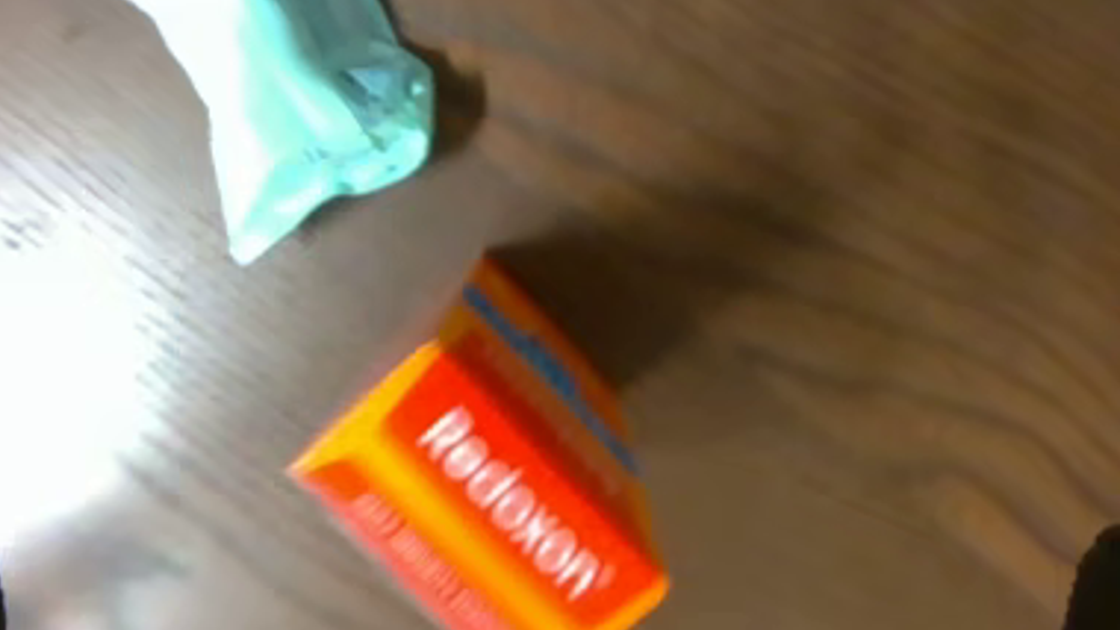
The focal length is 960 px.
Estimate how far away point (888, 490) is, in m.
0.332
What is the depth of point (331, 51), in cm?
28.6
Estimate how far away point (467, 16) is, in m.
0.310
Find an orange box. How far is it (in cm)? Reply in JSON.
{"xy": [470, 472], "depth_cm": 18.0}
